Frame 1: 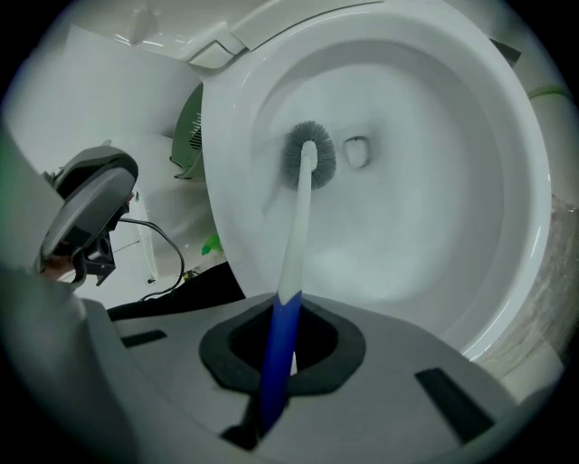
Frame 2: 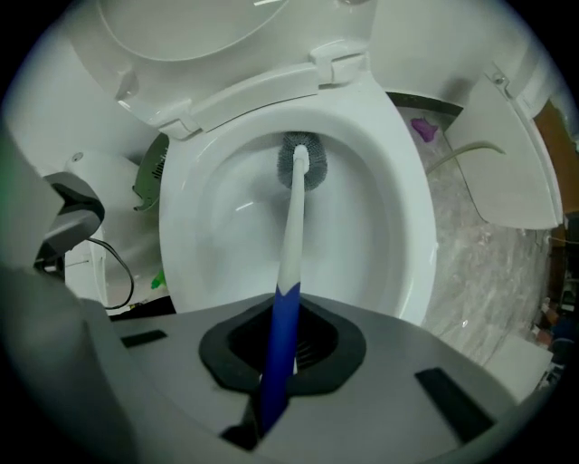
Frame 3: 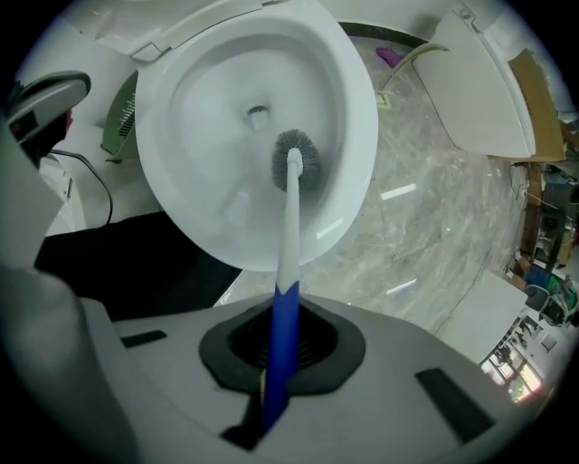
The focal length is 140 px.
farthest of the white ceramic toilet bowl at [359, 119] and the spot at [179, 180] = spot at [179, 180]
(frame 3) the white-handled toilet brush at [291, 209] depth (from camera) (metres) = 0.13
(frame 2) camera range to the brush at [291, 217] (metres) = 0.12
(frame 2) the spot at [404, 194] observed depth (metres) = 0.11
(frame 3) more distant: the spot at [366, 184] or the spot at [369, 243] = spot at [369, 243]
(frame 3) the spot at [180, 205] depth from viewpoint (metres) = 0.16
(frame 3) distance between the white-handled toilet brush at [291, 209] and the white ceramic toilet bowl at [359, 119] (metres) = 0.13
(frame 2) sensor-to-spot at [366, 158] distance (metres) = 0.15
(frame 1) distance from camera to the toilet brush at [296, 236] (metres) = 0.11
